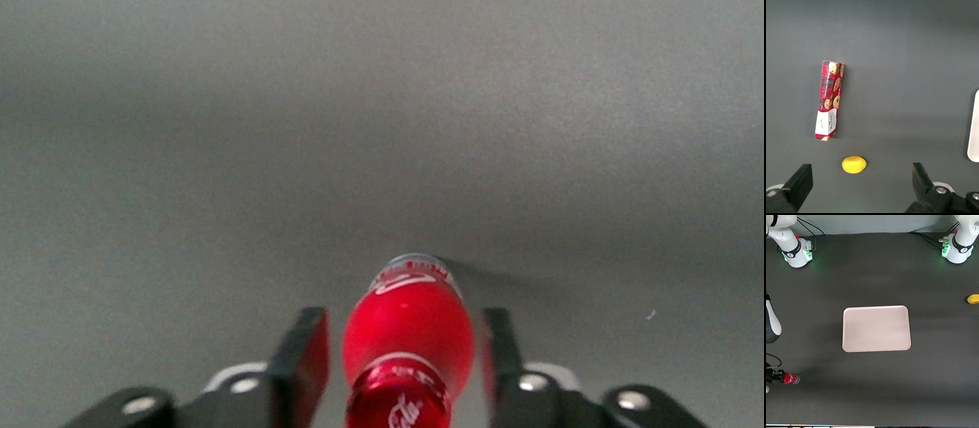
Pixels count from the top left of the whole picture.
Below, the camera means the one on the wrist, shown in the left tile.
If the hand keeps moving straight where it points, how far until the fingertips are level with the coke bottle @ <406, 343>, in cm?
1.7
